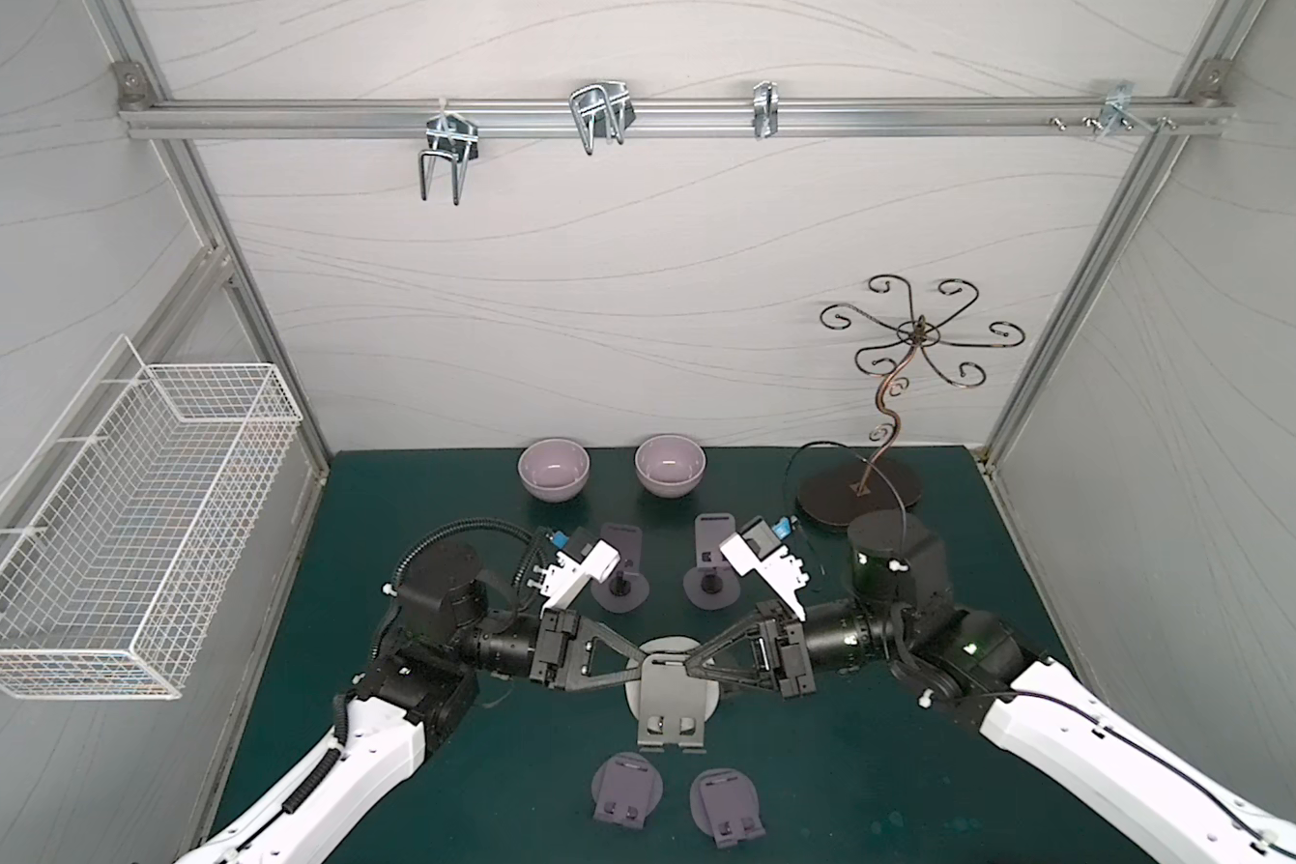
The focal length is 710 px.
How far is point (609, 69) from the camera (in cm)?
81.5
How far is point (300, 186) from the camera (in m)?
0.898
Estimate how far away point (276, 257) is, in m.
0.981
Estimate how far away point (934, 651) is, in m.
0.541
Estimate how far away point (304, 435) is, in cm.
119.2
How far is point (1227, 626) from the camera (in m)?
0.793
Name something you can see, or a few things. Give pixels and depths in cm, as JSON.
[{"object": "white wire basket", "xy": [110, 556], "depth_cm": 70.4}, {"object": "brown metal jewelry tree", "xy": [868, 488], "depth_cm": 116.6}, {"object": "horizontal aluminium rail", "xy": [136, 116], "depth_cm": 78.2}]
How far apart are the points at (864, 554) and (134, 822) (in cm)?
83.8
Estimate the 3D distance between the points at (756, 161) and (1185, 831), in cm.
81.4
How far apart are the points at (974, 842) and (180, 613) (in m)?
0.876
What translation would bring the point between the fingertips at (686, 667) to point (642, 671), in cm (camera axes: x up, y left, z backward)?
-0.3, 3.9, 0.4
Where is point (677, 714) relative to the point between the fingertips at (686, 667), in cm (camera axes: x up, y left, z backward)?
-4.2, 0.8, -0.2
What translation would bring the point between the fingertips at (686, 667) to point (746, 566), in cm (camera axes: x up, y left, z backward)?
9.0, -4.9, 2.2
